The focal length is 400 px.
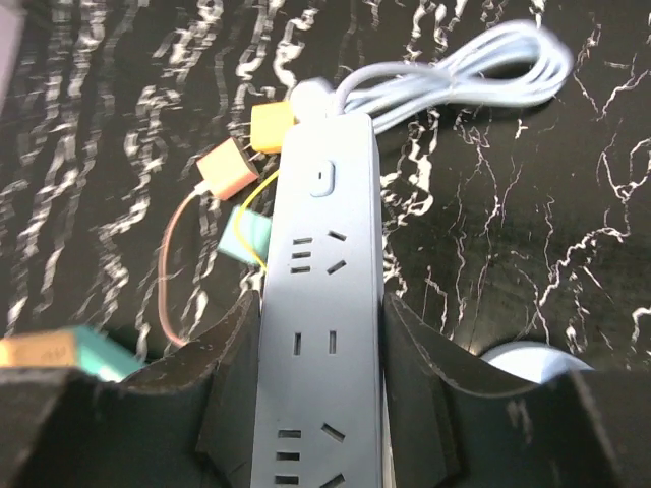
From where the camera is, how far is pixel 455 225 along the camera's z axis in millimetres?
327

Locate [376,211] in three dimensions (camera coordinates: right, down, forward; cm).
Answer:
(1.8, -1.4, 15.3)

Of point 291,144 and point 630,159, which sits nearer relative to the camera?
point 291,144

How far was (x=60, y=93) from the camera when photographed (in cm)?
46.2

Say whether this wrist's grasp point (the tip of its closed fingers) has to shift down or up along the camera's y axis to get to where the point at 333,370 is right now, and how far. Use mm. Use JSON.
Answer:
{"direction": "down", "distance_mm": 20}

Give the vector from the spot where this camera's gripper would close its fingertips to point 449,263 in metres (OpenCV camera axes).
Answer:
(0.099, -0.007, 0.176)

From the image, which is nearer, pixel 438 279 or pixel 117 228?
pixel 438 279

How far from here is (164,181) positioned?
0.410 meters

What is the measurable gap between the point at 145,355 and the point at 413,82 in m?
0.353

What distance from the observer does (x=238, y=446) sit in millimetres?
98

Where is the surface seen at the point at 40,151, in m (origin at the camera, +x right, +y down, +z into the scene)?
(-0.340, -0.113, 0.462)

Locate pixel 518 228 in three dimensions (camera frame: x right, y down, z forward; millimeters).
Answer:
(149, -16, 313)

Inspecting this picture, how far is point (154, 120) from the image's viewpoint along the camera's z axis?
0.421 metres

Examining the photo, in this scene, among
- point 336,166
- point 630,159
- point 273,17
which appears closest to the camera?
point 336,166

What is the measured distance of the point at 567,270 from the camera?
301 millimetres

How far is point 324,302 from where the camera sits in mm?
139

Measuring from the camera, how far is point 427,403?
0.251ft

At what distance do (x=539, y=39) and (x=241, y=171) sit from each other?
0.866ft

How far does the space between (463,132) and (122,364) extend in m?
0.370

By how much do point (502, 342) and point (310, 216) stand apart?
22.6cm

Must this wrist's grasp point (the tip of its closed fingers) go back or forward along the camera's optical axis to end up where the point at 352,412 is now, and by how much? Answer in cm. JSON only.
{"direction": "back", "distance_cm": 2.9}

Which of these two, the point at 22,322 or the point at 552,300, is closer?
the point at 552,300

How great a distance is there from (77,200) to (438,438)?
48.4cm

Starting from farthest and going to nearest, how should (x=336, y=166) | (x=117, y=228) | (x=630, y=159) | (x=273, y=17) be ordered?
(x=117, y=228) → (x=273, y=17) → (x=630, y=159) → (x=336, y=166)

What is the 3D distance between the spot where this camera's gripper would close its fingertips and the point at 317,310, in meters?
0.012

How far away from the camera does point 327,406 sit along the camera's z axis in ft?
0.402

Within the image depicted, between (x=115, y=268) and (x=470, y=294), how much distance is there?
352 millimetres
